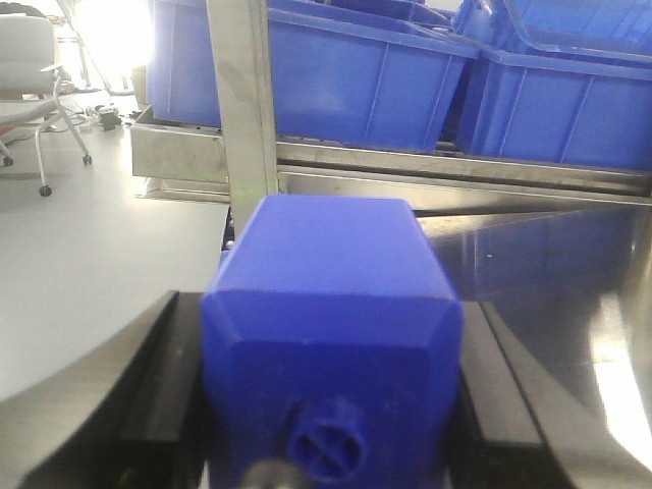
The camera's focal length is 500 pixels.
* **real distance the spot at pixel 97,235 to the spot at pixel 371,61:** 215.7 centimeters
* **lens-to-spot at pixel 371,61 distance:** 69.2 centimeters
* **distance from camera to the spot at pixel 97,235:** 249.7 centimeters
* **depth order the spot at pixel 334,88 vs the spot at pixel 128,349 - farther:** the spot at pixel 334,88
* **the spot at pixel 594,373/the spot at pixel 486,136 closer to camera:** the spot at pixel 594,373
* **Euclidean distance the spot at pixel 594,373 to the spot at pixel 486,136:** 40.1 centimeters
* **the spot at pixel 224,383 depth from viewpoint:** 8.0 centimeters
